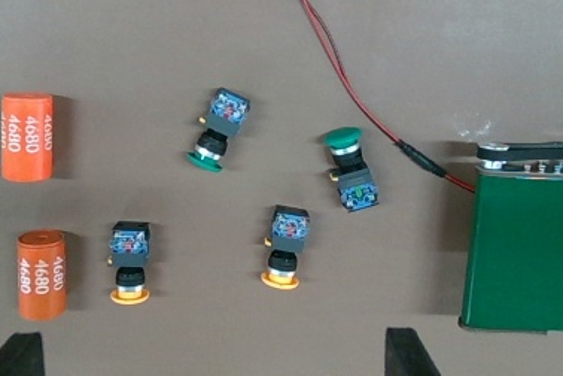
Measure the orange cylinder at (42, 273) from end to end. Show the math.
Physical size ≈ 8.8 cm
Opposite edges: (42, 230), (42, 320)
Apparent size = 320 - 230 = 90 px
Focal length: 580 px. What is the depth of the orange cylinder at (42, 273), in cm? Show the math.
Depth = focal length * physical size / apparent size = 580 * 8.8 / 90 = 56.7 cm
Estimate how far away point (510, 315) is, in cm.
54.6
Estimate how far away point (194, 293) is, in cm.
61.5
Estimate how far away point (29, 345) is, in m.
0.142
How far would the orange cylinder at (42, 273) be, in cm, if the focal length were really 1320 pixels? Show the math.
Depth = focal length * physical size / apparent size = 1320 * 8.8 / 90 = 129.1 cm
